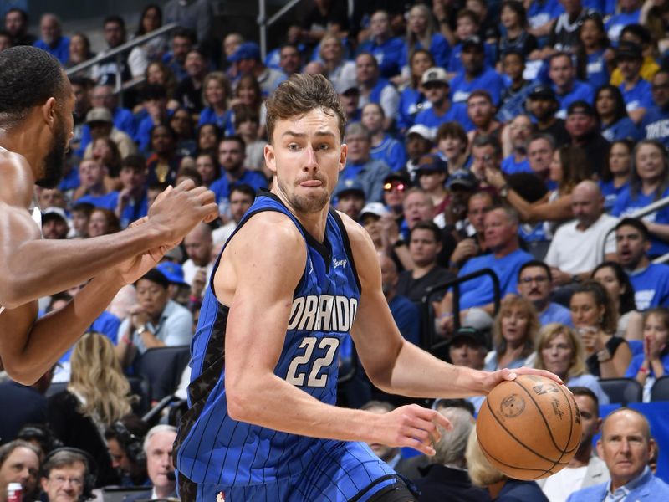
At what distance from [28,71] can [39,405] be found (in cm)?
509

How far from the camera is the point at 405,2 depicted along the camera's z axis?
1583cm

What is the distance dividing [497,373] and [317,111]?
1182 millimetres

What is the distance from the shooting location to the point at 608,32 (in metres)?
13.1

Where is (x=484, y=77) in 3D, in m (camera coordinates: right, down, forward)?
(1.76, -2.03, 12.97)

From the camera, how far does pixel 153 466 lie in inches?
283

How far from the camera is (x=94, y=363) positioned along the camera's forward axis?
8539mm

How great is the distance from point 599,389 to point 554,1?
7578mm

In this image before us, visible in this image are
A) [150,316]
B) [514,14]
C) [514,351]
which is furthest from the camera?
[514,14]

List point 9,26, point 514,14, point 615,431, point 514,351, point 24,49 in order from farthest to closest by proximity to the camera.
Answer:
point 9,26
point 514,14
point 514,351
point 615,431
point 24,49

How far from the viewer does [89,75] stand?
17.7 m

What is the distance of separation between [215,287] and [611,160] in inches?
274

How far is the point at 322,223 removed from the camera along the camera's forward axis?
4.18 metres

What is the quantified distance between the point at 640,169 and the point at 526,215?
111 centimetres

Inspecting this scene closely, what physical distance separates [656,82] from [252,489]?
26.8ft

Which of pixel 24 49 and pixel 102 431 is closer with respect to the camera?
pixel 24 49

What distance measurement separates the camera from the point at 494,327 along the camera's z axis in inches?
329

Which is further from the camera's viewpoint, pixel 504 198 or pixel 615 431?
pixel 504 198

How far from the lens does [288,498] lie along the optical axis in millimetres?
3984

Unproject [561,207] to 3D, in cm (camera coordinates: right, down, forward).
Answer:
(205, -40, 1002)

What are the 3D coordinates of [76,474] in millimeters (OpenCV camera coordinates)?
(-1636, 1419, 7027)

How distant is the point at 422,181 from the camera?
36.3ft

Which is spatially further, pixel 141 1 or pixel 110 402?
pixel 141 1
